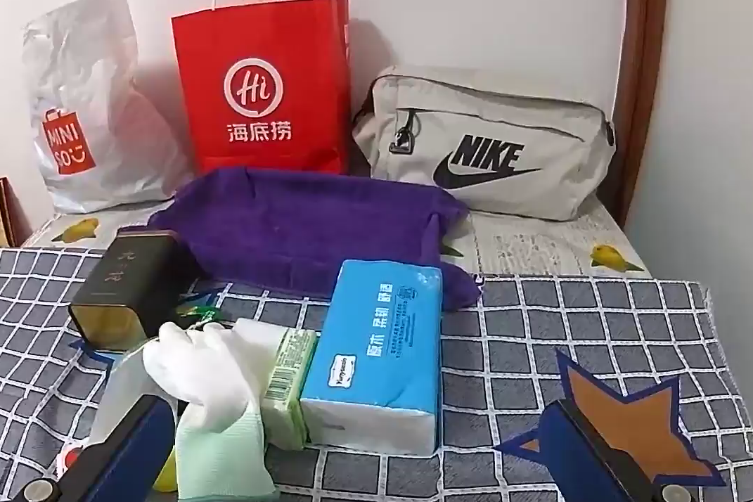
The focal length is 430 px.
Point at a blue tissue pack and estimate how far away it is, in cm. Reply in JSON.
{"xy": [372, 382], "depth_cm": 27.3}
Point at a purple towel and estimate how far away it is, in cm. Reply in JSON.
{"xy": [259, 227], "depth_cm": 53.5}
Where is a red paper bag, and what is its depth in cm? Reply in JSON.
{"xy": [262, 72], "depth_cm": 52.1}
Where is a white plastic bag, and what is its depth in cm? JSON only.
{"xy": [106, 147], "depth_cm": 51.0}
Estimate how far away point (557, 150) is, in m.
0.519
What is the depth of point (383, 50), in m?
0.616
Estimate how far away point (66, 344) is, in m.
0.366
